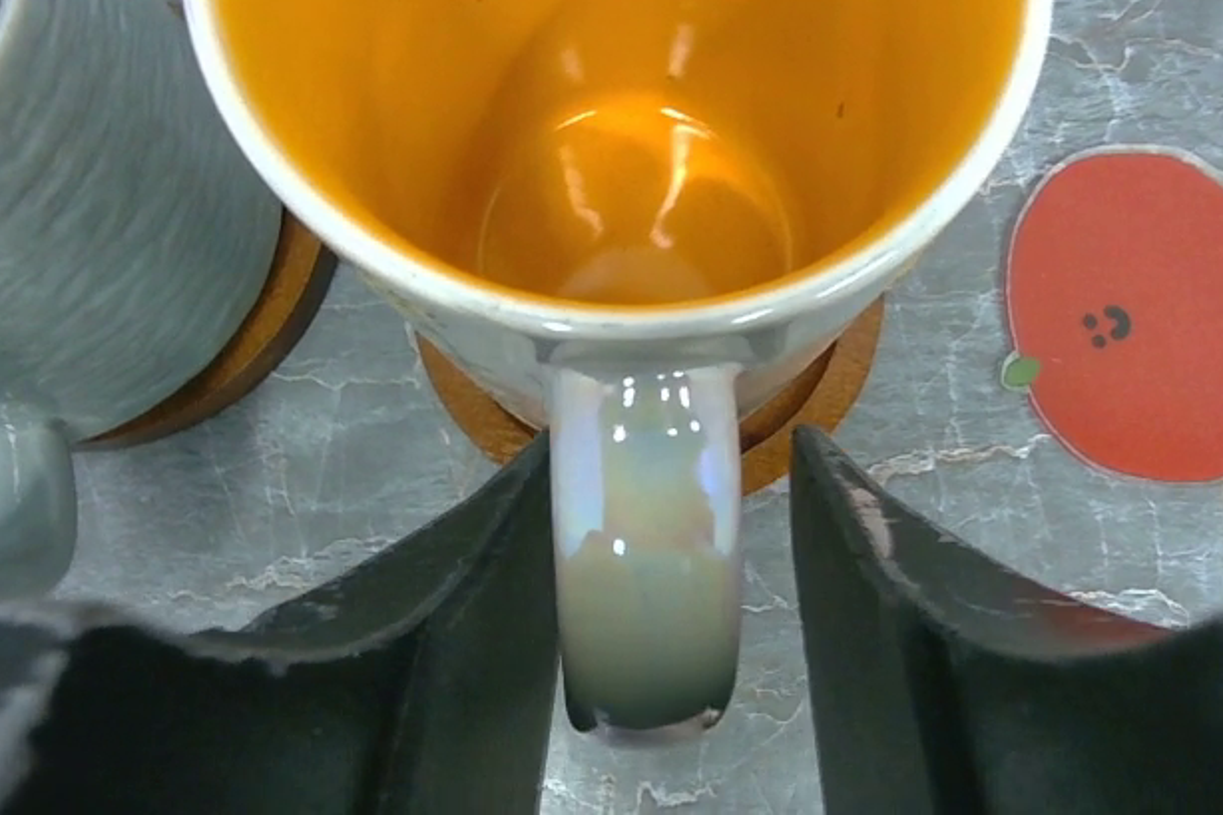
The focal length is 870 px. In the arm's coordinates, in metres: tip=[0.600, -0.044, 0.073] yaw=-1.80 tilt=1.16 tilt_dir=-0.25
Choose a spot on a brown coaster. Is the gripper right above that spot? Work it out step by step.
Brown coaster: at (815, 401)
Where the gripper would land: (679, 446)
Offset right in the image ≈ 0.033 m
Offset up in the image ≈ 0.017 m
Image right, in the arm's axes = (cos(yaw), sin(yaw)) = (cos(-1.80), sin(-1.80)) = (-0.227, -0.974)
Image up, in the arm's axes = (-sin(yaw), cos(yaw)) = (0.974, -0.227)
Move = offset right × image right + offset up × image up = 0.033 × (-0.227, -0.974) + 0.017 × (0.974, -0.227) = (0.009, -0.036) m
New position = tip + move = (0.600, -0.044) + (0.009, -0.036) = (0.609, -0.080) m
Distance to move = √(0.009² + (-0.036)²) = 0.037 m
Lined up (within 0.02 m)? 0.037 ≥ 0.02, so no
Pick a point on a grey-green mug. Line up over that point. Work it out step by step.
Grey-green mug: at (58, 208)
Where the gripper would land: (679, 446)
Offset right in the image ≈ -0.095 m
Offset up in the image ≈ 0.032 m
Image right, in the arm's axes = (cos(yaw), sin(yaw)) = (cos(-1.80), sin(-1.80)) = (-0.227, -0.974)
Image up, in the arm's axes = (-sin(yaw), cos(yaw)) = (0.974, -0.227)
Move = offset right × image right + offset up × image up = -0.095 × (-0.227, -0.974) + 0.032 × (0.974, -0.227) = (0.053, 0.085) m
New position = tip + move = (0.600, -0.044) + (0.053, 0.085) = (0.653, 0.041) m
Distance to move = √(0.053² + 0.085²) = 0.100 m
Lined up before moving (within 0.02 m)? 0.100 ≥ 0.02, so no
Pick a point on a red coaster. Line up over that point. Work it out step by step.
Red coaster: at (1154, 307)
Where the gripper would land: (679, 446)
Offset right in the image ≈ 0.121 m
Offset up in the image ≈ 0.043 m
Image right, in the arm's axes = (cos(yaw), sin(yaw)) = (cos(-1.80), sin(-1.80)) = (-0.227, -0.974)
Image up, in the arm's axes = (-sin(yaw), cos(yaw)) = (0.974, -0.227)
Move = offset right × image right + offset up × image up = 0.121 × (-0.227, -0.974) + 0.043 × (0.974, -0.227) = (0.014, -0.128) m
New position = tip + move = (0.600, -0.044) + (0.014, -0.128) = (0.614, -0.172) m
Distance to move = √(0.014² + (-0.128)²) = 0.129 m
Lined up before moving (within 0.02 m)? 0.129 ≥ 0.02, so no
